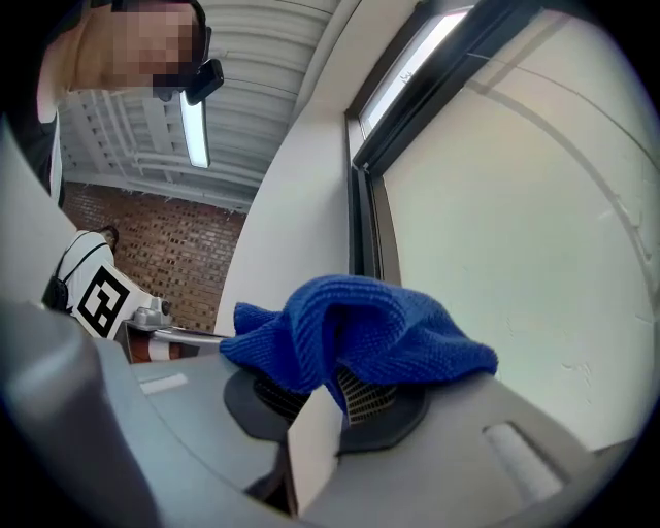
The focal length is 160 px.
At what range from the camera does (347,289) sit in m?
0.064

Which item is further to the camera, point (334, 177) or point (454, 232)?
point (334, 177)

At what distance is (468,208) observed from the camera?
0.212 meters

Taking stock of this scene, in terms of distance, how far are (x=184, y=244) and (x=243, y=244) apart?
1.779 metres

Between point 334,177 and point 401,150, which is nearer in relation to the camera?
point 401,150

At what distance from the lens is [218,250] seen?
1.514 metres

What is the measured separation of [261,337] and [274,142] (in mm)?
1915

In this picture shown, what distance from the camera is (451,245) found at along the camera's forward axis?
239 mm

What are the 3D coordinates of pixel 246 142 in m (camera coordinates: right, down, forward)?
(-0.893, -1.281, 1.346)

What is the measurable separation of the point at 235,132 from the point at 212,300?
1765 millimetres

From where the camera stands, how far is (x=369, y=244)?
0.346 meters

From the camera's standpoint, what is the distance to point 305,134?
584 millimetres

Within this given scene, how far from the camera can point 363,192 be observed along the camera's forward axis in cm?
42.1

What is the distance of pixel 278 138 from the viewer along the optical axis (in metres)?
1.336

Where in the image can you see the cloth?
(361,331)

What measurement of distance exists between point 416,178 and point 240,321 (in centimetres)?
45.4

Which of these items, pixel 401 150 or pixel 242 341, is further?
pixel 401 150

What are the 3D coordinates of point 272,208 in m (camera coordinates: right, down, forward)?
(-0.145, -0.133, 0.380)
